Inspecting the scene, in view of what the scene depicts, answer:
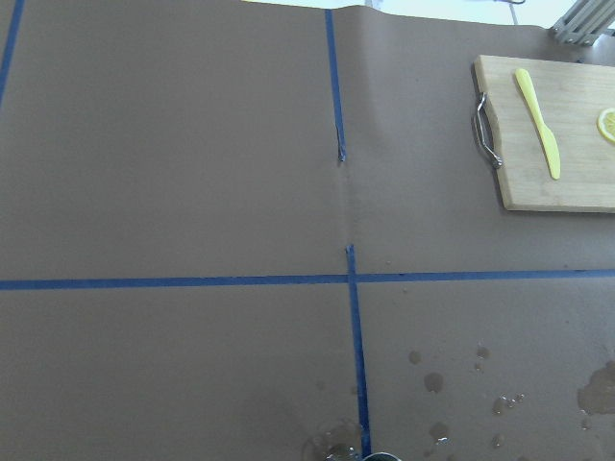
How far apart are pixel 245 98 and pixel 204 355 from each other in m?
0.316

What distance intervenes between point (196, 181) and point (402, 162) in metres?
0.258

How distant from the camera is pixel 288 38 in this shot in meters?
0.609

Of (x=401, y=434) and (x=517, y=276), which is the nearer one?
(x=401, y=434)

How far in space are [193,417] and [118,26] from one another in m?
0.479

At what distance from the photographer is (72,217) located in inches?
18.73

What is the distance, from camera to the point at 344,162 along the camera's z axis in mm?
558

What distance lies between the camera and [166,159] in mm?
517

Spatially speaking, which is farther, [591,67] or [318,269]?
[591,67]

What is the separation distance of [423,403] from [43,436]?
370 millimetres

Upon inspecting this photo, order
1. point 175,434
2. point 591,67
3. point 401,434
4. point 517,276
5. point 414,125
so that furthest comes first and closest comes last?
point 591,67, point 414,125, point 517,276, point 401,434, point 175,434

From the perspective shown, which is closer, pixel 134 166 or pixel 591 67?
pixel 134 166

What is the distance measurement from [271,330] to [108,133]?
294mm

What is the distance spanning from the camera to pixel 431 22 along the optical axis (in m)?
0.667

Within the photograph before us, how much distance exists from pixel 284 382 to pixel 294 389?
0.039ft

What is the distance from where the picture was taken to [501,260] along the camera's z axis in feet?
1.806

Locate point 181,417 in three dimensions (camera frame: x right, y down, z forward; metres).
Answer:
(-0.122, 0.177, 0.430)

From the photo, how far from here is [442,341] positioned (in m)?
0.502

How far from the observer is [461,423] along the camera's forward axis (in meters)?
0.475

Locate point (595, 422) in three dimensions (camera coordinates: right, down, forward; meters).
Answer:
(0.325, 0.214, 0.502)

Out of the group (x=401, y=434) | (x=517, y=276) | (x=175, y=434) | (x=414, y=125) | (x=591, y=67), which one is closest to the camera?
(x=175, y=434)

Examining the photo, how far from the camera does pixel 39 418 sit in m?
0.408

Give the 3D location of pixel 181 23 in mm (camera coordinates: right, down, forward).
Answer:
(-166, -275, 585)
